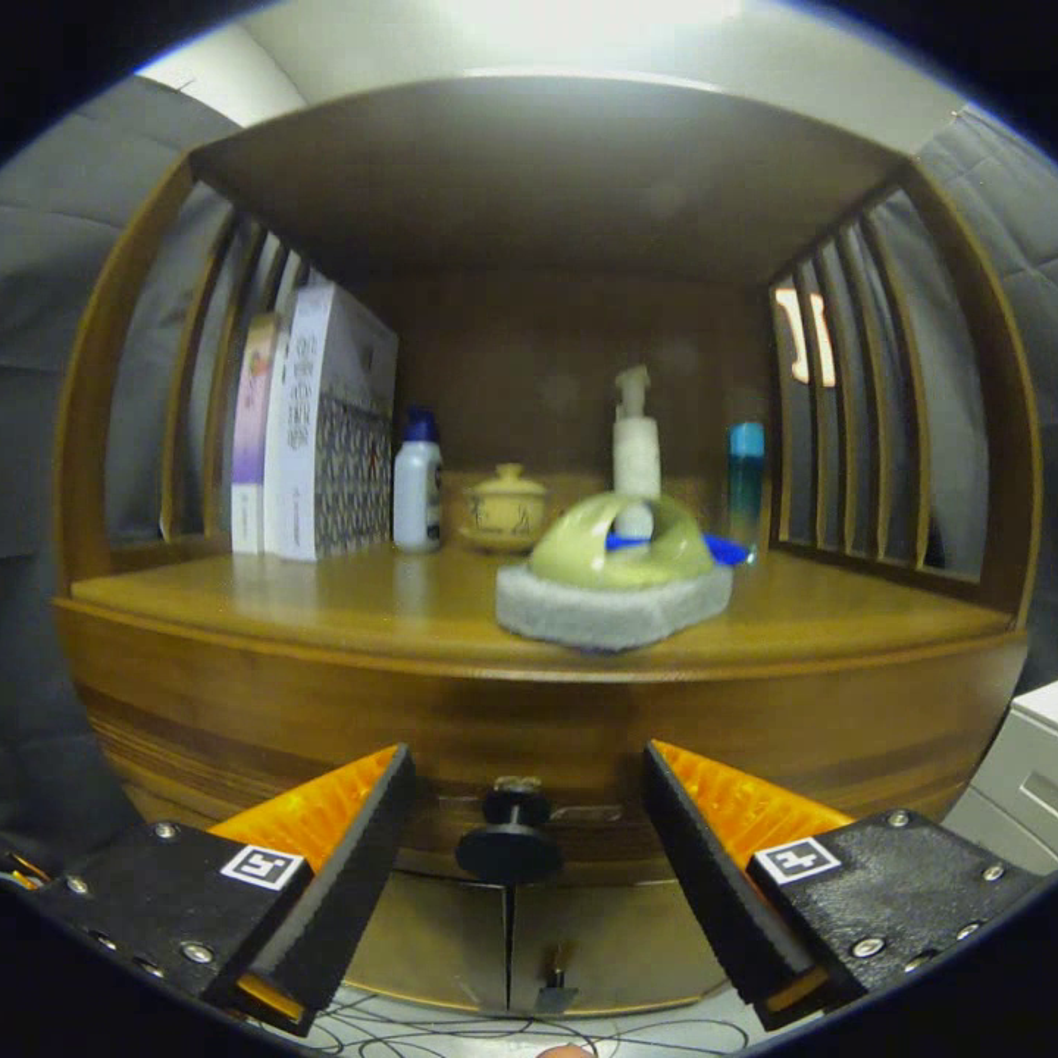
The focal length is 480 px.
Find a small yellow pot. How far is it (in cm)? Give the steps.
Pixel: (506, 497)
Edges: (467, 501), (546, 514)
Size in pixels = √((546 - 467)² + (514 - 501)²) = 80 px
True size ≈ 6.8 cm
Distance from the camera = focal length · true size / size in pixels = 480 · 6.8 / 80 = 40.8 cm
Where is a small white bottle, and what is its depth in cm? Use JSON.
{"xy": [422, 460], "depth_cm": 39.2}
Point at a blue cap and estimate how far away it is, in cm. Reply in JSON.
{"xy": [748, 431], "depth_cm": 41.1}
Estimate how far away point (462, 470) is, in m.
0.526
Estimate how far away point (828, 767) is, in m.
0.152
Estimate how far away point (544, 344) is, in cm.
50.3
